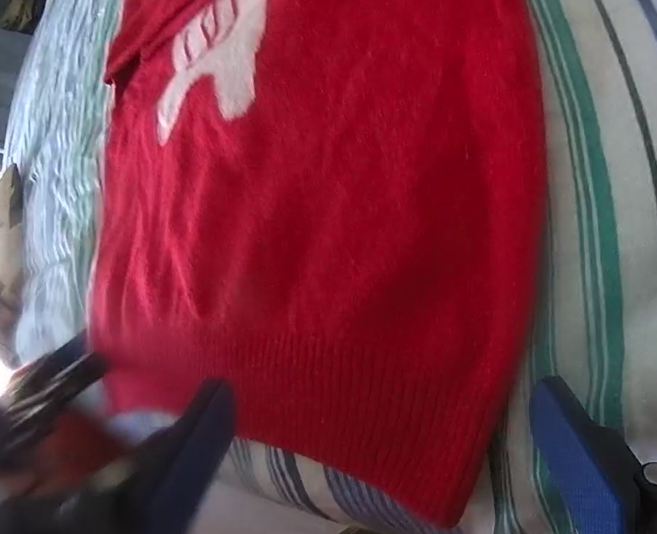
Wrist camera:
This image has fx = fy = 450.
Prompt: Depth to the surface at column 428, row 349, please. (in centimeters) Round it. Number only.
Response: 13

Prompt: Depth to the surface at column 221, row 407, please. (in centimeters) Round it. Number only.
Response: 10

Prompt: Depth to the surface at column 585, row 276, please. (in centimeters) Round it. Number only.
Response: 10

